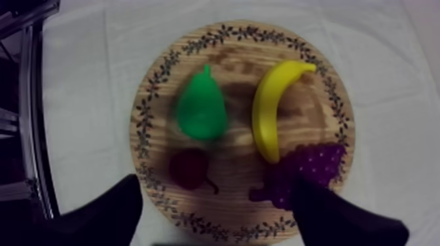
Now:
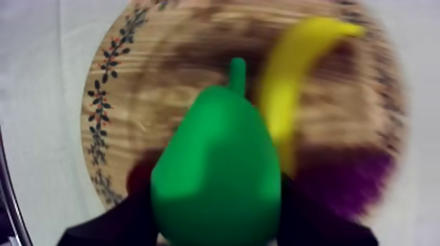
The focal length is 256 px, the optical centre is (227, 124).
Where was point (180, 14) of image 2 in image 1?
[201, 57]
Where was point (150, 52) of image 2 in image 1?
[181, 81]
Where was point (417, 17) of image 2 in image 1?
[358, 54]
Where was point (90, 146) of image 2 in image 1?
[137, 145]
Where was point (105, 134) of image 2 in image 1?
[149, 136]
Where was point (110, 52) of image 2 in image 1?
[153, 80]
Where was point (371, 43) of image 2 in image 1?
[322, 74]
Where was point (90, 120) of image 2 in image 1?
[137, 126]
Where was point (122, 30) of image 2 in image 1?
[161, 66]
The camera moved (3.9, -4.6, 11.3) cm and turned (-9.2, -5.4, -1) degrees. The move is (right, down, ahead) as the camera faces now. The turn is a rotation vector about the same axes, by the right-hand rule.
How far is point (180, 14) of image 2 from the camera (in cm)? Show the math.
Same point in image 1: (201, 57)
Lens distortion: too large to triangulate
Depth by eye ≈ 20.3 cm
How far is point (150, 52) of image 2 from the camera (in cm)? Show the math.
Same point in image 1: (181, 81)
Lens distortion: too large to triangulate
Depth by eye ≈ 20.7 cm
